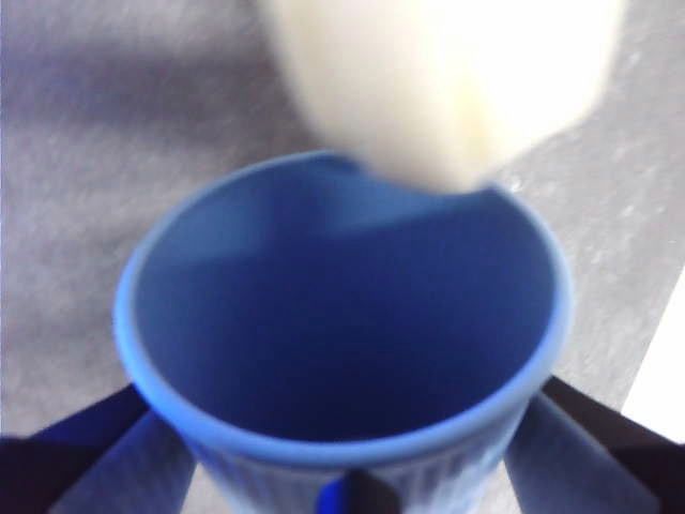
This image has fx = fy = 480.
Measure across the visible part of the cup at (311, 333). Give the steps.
True size ≈ 7.0 cm
Opposite edges: (113, 333), (565, 333)
Size in the image = 565 − 113 = 452 px
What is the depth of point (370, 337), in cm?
13.9
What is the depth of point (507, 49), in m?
0.11
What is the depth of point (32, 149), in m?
0.13
